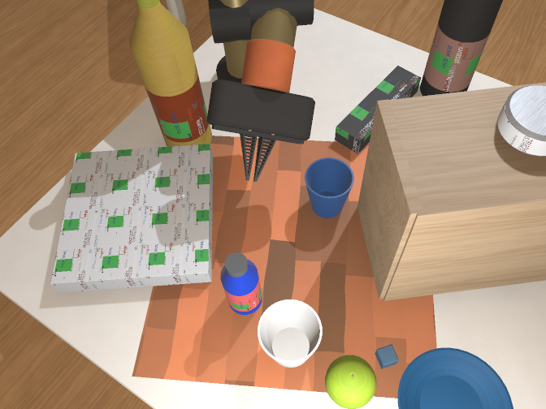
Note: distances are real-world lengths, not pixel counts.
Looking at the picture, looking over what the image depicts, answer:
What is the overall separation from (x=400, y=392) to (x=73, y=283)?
500mm

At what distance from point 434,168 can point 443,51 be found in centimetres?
38.2

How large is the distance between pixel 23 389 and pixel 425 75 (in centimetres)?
123.4

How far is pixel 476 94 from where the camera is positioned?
630 mm

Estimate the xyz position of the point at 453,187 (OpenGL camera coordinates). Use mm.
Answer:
(203, 19, -559)

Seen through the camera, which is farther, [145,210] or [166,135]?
[166,135]

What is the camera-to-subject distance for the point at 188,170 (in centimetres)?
86.3

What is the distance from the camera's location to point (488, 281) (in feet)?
2.443

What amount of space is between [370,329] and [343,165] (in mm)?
257

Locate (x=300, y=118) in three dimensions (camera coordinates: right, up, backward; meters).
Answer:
(0.039, 0.125, -0.723)

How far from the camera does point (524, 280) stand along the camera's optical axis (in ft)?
2.483

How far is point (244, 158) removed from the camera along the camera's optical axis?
0.727 meters

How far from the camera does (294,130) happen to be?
72.3 cm

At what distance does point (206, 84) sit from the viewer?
1.018 meters

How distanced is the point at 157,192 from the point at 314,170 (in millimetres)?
263

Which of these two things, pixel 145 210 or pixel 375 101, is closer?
pixel 145 210

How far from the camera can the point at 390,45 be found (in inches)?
41.49

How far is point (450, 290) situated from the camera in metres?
0.759

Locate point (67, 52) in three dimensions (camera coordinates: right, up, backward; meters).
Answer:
(-0.803, 0.594, -1.977)

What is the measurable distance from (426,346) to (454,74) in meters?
0.479

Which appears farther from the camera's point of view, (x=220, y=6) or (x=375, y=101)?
(x=375, y=101)
